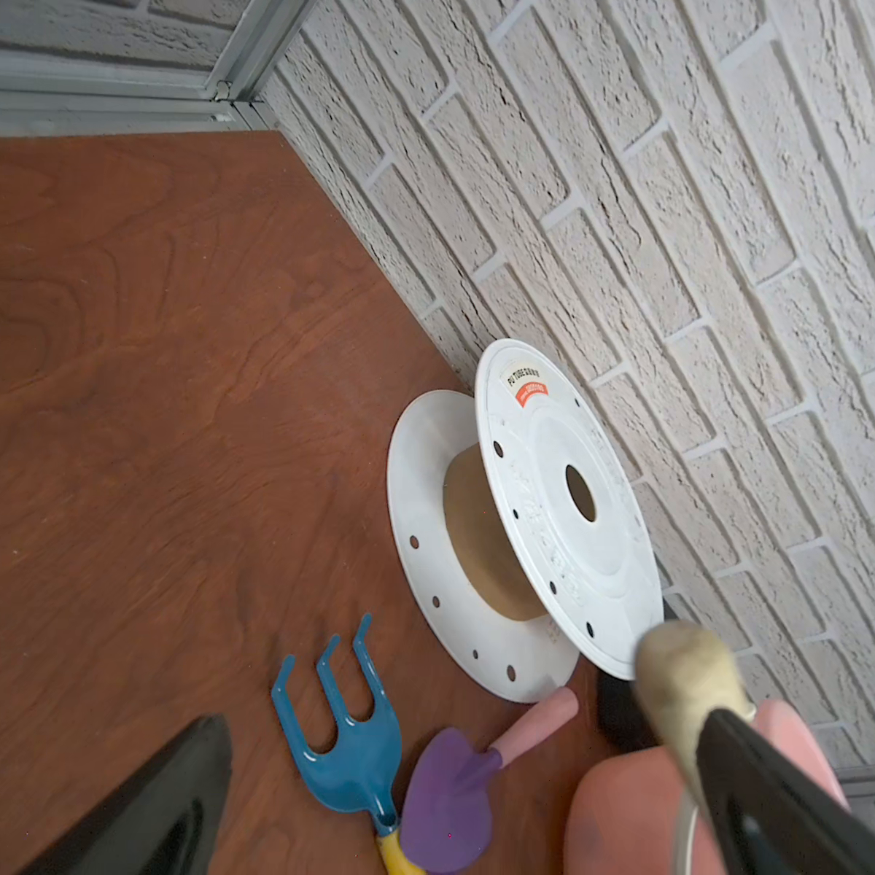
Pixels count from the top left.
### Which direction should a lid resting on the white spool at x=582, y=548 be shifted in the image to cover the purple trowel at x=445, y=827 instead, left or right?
left

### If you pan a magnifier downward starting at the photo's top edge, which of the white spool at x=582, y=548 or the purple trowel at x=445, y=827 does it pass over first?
the white spool

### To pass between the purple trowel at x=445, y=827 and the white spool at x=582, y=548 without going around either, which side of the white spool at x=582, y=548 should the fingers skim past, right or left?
left

